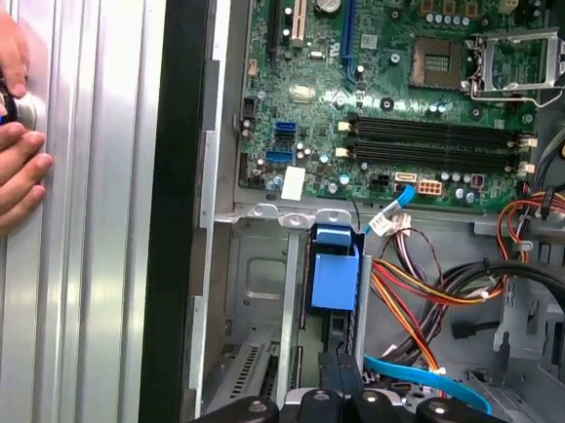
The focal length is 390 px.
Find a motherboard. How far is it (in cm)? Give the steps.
Location: (381, 90)
Opposite edges: (245, 79), (535, 98)
Span in pixels = sqrt((535 - 245)**2 + (98 - 79)**2) = 291 px
Real span ~ 23.9 cm
Distance from the camera = focal length * real span / span in pixels = 390 * 23.9 / 291 = 32.0 cm
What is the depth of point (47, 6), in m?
0.34
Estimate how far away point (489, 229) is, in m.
0.33
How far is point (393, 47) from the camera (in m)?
0.32
